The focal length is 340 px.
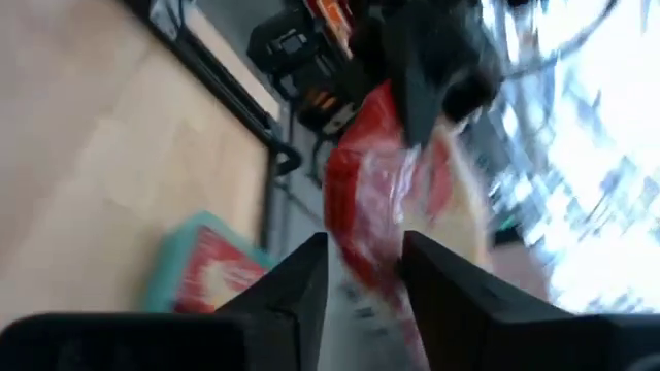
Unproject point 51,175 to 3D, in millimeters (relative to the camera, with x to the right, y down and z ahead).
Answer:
(-281, -13, 330)

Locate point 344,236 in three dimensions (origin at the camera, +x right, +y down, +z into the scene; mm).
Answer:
(4, 15, 104)

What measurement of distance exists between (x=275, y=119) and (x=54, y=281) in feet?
1.860

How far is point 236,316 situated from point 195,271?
0.374 meters

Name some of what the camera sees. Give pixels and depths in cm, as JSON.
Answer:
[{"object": "basket", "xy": [201, 270], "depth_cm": 38.0}]

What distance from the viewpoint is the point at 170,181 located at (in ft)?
1.522

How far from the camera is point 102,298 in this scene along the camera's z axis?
0.335 metres

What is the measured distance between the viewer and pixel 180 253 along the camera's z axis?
1.220ft

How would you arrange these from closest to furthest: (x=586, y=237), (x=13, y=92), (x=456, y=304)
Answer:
(x=456, y=304)
(x=13, y=92)
(x=586, y=237)

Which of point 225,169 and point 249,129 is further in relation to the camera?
point 249,129

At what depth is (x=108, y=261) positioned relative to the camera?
13.91 inches

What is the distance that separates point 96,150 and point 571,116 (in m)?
3.935

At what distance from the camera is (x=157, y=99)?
0.495 meters

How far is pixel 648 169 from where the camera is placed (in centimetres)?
313.1

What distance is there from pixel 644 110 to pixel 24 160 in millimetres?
4217

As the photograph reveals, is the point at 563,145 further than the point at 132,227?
Yes

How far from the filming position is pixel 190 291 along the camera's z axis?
35.9 cm

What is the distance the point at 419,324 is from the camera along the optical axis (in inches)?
3.53
